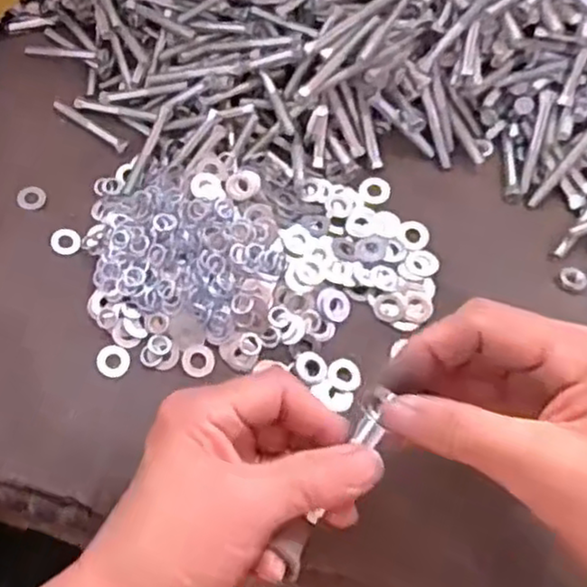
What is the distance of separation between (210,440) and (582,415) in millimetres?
131

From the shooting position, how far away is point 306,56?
0.389m

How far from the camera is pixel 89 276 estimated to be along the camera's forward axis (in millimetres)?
356

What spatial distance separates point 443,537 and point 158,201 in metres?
0.216

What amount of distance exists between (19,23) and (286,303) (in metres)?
0.261

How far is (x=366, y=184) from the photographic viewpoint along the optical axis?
409 millimetres

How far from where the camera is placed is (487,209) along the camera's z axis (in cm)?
41.6

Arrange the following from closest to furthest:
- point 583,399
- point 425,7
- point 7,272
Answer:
1. point 583,399
2. point 7,272
3. point 425,7

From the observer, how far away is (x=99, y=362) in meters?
0.341

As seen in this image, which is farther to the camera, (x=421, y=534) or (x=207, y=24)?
(x=207, y=24)

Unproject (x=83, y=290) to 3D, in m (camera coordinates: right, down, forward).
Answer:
(-0.116, -0.002, 0.354)

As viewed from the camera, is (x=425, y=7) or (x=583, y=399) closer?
(x=583, y=399)

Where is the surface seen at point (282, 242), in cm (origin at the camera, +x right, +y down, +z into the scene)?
(-1.0, -2.9, 37.4)

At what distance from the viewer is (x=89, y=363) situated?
33.9 centimetres

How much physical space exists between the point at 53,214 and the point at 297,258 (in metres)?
0.140

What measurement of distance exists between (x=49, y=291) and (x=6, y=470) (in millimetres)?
94

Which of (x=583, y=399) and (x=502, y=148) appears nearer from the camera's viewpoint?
(x=583, y=399)

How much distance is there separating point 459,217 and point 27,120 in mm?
260

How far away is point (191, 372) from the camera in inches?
13.78

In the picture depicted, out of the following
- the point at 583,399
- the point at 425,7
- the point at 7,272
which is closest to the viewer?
the point at 583,399

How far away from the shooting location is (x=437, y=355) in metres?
0.282

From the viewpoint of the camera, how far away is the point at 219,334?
14.01 inches

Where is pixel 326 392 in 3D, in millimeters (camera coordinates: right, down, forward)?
(12, 49, 363)
